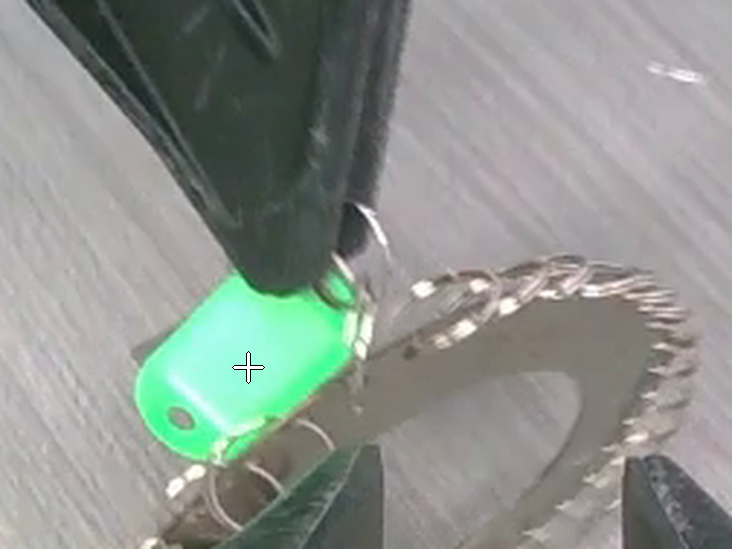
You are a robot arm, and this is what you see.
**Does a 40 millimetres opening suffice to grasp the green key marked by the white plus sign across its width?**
yep

